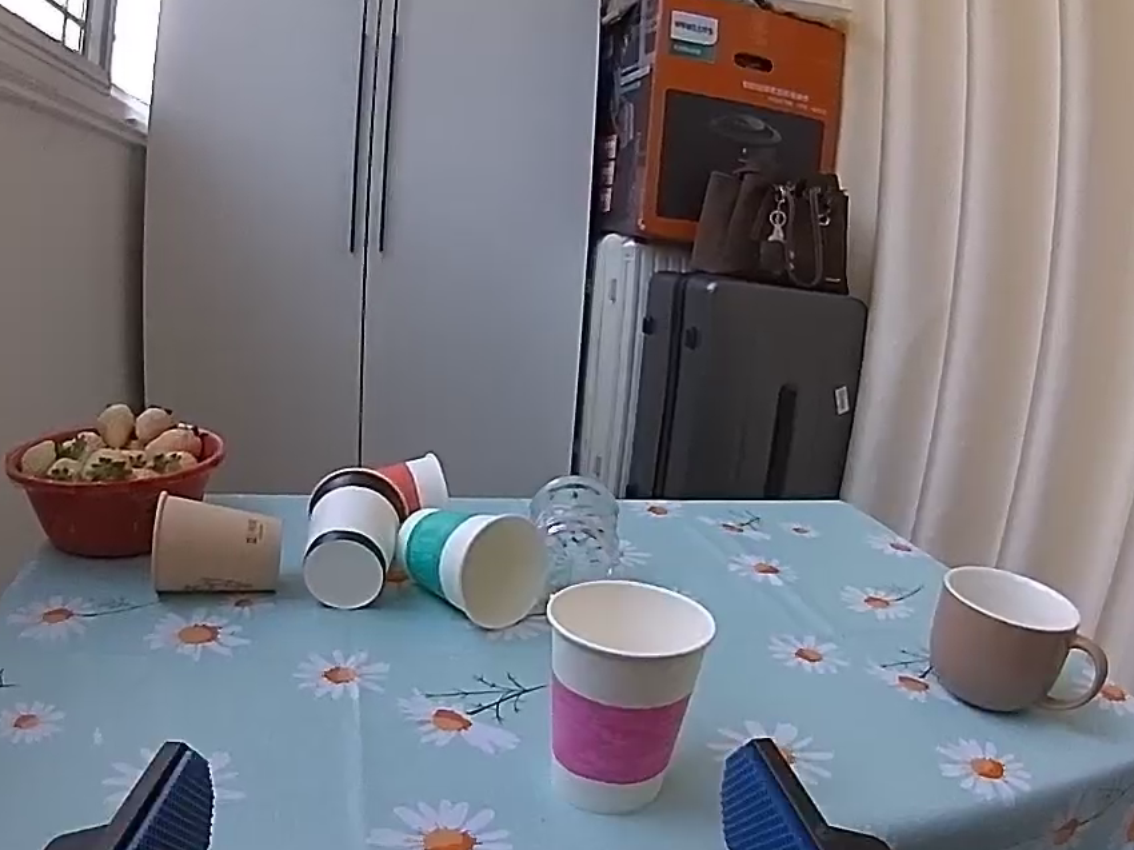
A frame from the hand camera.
If the black-banded cup at column 352, row 538 and the upright beige mug swapped places, which way would the black-banded cup at column 352, row 538 have to move across the image, right or left?
A: left
B: right
Answer: B
Which half of the frame is the worse place to drop a tool that must not touch the upright beige mug, right or left?
A: right
B: left
Answer: A
Would the tan cup at column 212, row 545 need a longer hook than the pink-banded paper cup at column 626, row 694 to pull it in to the camera?
A: no
B: yes
Answer: B
Viewing this image upside down (turned, not mirrored), which side of the pink-banded paper cup at column 626, row 694 is the red cup at column 412, row 481 on, right or left?
A: left
B: right
Answer: B
Which is nearer to bumping into the top border of the picture: the red cup at column 412, row 481 or the upright beige mug?
A: the red cup
B: the upright beige mug
Answer: A
When painting this scene from back to front, would the upright beige mug be painted before the red cup at column 412, row 481?
A: yes
B: no
Answer: B
